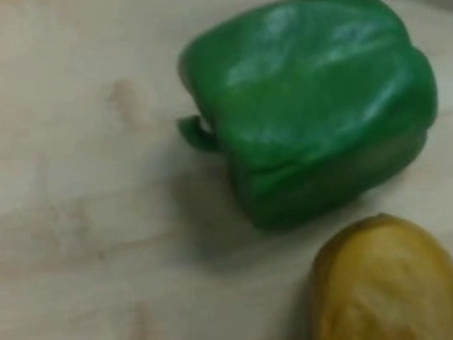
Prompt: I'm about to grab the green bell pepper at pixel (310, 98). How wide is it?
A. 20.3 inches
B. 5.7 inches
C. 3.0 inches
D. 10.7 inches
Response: C

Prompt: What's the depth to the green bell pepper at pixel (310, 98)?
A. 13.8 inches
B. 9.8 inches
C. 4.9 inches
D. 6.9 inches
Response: B

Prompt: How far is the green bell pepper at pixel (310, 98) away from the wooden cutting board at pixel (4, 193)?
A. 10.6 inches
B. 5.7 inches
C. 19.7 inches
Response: B

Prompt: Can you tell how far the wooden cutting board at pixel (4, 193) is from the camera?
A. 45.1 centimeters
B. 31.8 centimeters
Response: B

